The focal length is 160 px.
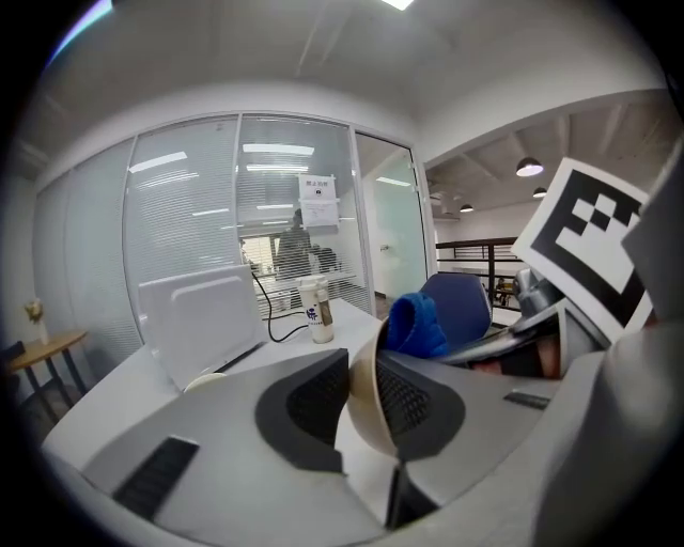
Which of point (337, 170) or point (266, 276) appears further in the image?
point (337, 170)

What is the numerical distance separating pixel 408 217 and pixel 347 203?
0.96 meters

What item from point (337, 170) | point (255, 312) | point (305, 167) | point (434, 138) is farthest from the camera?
point (434, 138)

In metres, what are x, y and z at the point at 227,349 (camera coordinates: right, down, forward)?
(-0.315, 0.207, 0.326)

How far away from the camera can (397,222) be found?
2.04 meters

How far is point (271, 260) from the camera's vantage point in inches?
45.30

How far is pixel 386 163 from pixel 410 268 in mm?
1407

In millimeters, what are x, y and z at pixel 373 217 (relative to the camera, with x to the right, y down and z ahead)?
(277, -631, 1906)

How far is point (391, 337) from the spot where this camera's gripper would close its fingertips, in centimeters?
2.2

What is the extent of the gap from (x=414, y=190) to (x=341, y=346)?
6.946ft

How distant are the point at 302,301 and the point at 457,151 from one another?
8.013 ft

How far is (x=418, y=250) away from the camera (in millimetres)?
1965

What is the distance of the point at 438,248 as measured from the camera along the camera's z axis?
2.01 m

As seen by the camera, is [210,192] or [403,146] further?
[403,146]

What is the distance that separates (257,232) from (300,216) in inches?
14.26

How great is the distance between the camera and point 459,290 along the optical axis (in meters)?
0.73

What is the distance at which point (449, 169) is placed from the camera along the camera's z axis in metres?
3.45

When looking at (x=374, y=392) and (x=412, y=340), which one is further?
(x=412, y=340)

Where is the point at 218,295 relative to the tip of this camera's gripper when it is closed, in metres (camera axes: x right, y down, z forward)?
(-0.330, 0.011, 0.215)

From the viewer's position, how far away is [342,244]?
4.637 ft

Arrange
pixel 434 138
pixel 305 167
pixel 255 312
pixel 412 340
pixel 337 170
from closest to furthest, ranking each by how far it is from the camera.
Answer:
pixel 412 340 → pixel 255 312 → pixel 305 167 → pixel 337 170 → pixel 434 138

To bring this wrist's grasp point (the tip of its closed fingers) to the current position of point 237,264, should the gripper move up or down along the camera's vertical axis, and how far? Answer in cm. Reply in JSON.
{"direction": "up", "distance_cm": 8.7}

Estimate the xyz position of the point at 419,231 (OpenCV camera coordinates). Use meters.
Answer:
(0.871, -0.480, 1.931)

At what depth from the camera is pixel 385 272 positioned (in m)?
2.33

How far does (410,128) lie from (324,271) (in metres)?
2.34

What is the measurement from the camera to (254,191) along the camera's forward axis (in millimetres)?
1055

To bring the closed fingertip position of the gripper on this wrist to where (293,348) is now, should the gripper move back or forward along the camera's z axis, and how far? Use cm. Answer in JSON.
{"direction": "forward", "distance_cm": 30.7}
